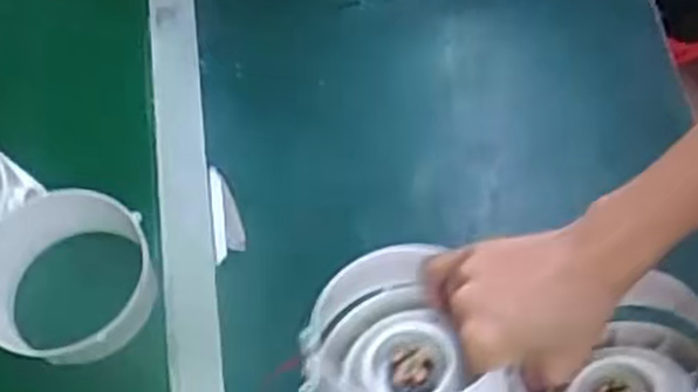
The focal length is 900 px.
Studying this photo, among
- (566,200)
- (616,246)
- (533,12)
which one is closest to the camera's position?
(616,246)

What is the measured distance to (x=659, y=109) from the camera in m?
0.708

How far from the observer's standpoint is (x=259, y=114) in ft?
2.503

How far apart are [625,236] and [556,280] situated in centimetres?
4.3

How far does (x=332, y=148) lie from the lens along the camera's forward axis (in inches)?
29.35

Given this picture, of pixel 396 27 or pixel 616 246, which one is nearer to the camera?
pixel 616 246

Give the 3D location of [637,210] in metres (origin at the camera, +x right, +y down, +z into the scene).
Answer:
(0.149, 0.007, 0.454)

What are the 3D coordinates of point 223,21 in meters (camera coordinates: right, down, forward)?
(-0.105, -0.148, 0.805)

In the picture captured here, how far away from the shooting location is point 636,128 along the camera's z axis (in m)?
0.710

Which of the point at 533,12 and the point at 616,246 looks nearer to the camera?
the point at 616,246

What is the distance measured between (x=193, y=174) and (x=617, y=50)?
361 millimetres

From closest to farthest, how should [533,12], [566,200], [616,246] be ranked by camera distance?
[616,246] < [566,200] < [533,12]

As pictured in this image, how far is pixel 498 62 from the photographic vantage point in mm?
756

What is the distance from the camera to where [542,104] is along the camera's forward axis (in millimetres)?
735

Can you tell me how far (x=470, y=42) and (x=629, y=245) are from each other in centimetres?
35.2

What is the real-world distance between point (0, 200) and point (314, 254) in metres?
0.237

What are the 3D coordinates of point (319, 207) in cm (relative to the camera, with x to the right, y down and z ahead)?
(-2.2, 1.0, 72.1)

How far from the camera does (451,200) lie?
0.717 m

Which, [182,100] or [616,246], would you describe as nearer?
[616,246]

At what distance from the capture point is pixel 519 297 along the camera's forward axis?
0.478 meters

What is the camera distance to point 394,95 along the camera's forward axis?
76.1cm

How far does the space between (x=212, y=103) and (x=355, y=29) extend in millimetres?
138

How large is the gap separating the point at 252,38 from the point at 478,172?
22.8 centimetres
